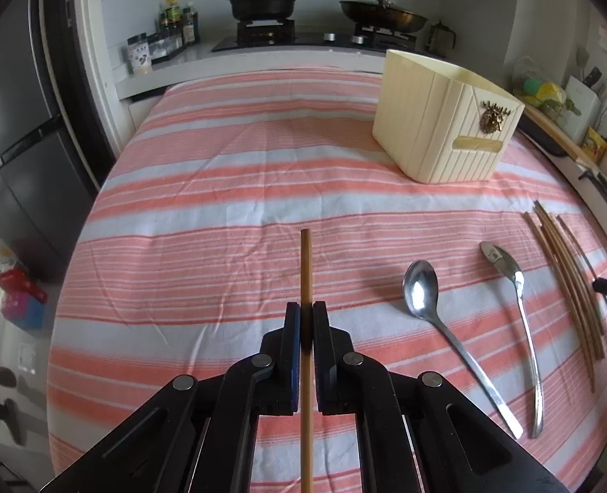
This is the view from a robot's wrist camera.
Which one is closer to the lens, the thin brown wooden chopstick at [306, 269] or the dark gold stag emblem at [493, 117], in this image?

The thin brown wooden chopstick

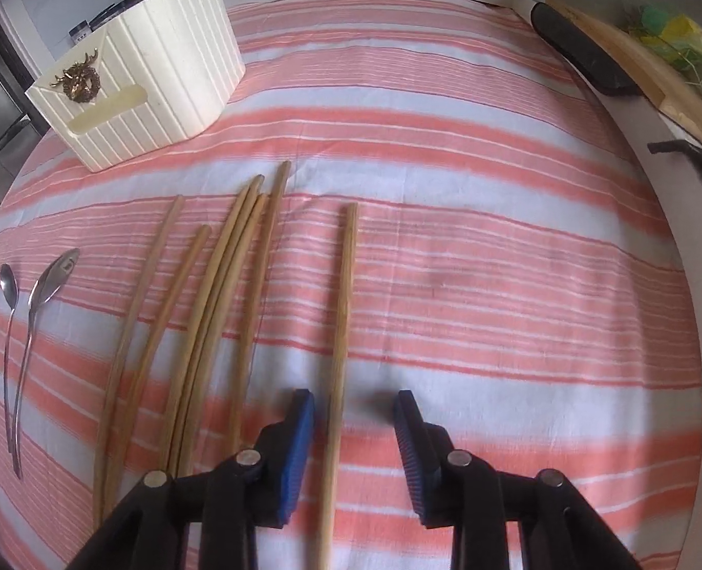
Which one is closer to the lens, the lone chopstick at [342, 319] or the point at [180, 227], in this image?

The lone chopstick at [342, 319]

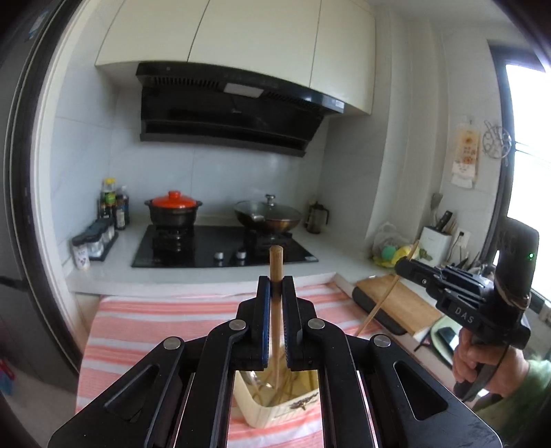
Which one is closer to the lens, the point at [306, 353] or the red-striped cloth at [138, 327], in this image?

The point at [306, 353]

